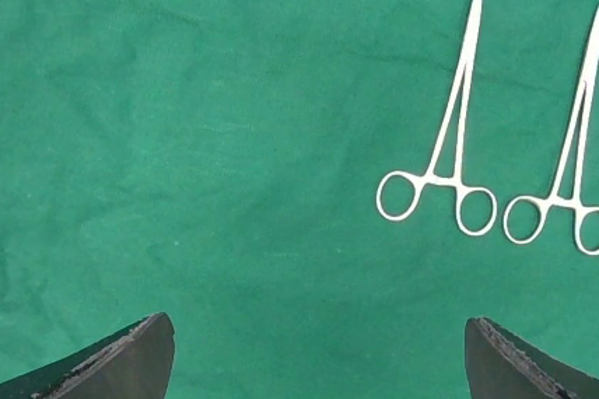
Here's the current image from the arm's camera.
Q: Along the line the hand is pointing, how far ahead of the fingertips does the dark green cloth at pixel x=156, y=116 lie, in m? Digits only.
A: 0.175
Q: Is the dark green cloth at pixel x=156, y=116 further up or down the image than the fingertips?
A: up
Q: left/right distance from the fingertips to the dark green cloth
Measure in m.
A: left by 0.100
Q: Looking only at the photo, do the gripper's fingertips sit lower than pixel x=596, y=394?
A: no
